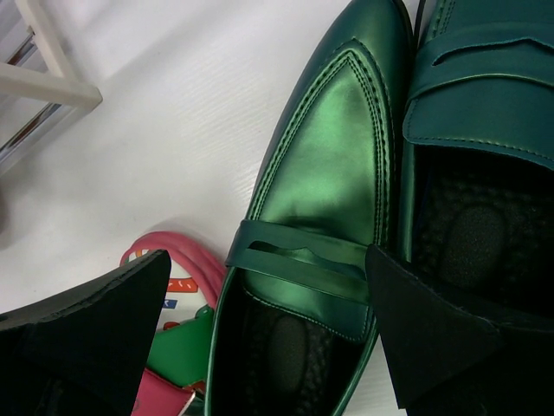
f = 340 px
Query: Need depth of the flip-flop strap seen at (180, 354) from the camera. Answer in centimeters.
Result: Around 23.9 centimeters
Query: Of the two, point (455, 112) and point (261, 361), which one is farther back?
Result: Point (261, 361)
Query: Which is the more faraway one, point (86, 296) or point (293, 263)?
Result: Point (293, 263)
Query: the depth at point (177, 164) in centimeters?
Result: Around 28.6 centimeters
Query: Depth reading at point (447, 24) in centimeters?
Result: Around 15.6 centimeters
